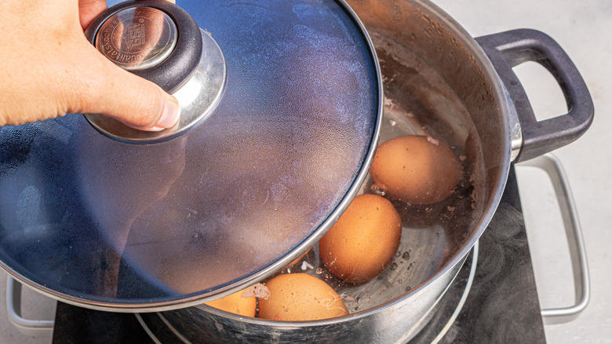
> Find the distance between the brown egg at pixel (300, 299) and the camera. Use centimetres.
About 36.4 cm.
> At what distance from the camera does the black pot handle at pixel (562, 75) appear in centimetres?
About 37.9 cm.
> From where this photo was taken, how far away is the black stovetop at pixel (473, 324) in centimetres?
About 39.3 cm.
